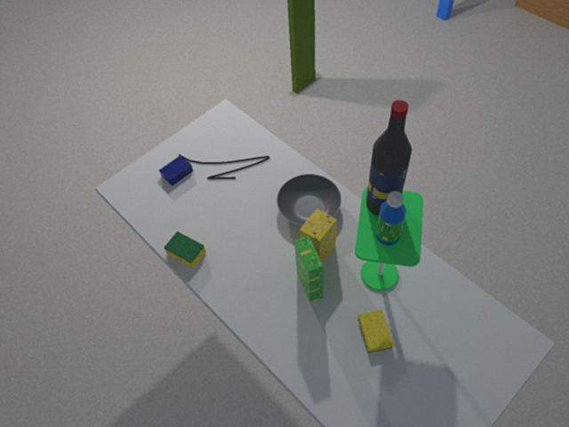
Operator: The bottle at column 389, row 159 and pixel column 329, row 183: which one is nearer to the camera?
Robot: the bottle at column 389, row 159
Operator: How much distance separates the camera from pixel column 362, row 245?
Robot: 1.10 meters
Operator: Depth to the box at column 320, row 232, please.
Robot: 1.26 meters
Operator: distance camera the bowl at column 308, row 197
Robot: 1.47 meters
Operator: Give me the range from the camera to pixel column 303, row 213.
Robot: 1.44 meters
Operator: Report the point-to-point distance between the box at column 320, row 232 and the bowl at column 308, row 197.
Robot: 0.23 meters
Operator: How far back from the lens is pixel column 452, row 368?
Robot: 1.18 meters
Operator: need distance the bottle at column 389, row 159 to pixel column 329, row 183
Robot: 0.48 meters
